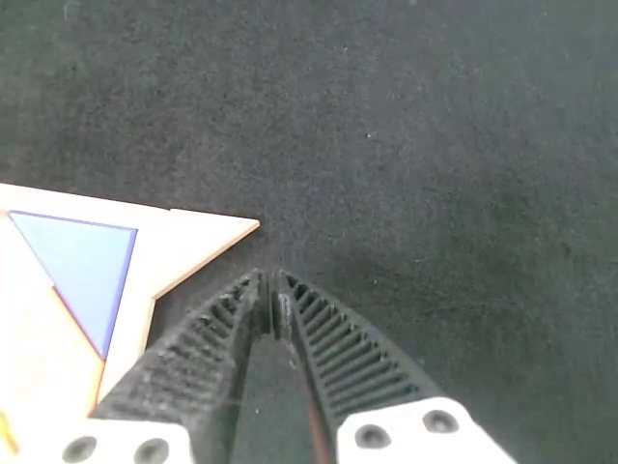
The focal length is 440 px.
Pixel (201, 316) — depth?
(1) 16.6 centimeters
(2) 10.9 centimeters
(2)

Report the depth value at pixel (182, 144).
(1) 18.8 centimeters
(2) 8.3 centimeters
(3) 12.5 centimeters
(1)

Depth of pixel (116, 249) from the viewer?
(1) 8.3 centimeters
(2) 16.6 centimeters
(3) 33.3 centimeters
(2)

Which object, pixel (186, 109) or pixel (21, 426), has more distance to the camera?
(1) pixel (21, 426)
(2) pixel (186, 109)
(2)

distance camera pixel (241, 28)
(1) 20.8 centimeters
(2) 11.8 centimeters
(1)

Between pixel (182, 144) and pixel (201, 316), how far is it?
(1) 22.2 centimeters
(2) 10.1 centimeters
(2)

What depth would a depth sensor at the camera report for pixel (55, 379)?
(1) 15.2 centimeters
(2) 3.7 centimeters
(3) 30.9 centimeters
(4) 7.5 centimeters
(1)

